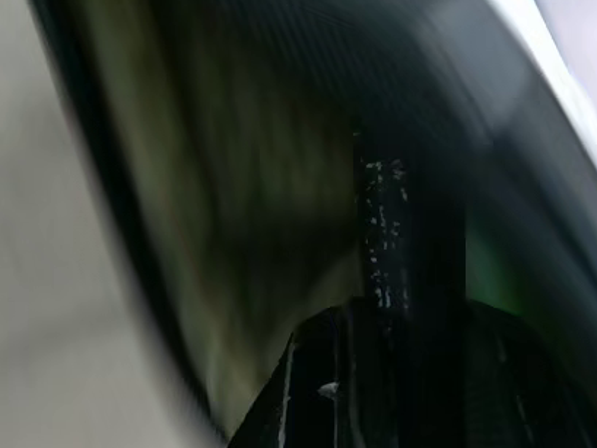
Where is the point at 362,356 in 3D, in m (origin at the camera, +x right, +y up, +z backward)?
(0.009, -0.019, -0.079)

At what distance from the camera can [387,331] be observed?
0.279ft

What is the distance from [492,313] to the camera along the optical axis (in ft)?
0.28

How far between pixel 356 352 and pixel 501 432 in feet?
0.07

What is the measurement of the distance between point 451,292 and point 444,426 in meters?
0.02

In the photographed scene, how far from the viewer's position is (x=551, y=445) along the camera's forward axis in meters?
0.06

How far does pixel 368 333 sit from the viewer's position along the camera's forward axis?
0.275ft

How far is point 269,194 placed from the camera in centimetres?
11.6

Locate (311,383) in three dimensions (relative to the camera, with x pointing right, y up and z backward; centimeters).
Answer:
(0.2, -2.1, -7.3)

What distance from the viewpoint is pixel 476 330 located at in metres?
0.08

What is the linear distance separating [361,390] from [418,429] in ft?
0.05

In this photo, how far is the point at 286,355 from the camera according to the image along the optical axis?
0.08 m

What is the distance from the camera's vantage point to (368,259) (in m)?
0.09

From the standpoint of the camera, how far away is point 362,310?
0.289ft

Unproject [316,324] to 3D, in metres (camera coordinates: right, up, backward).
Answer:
(0.003, -0.015, -0.086)
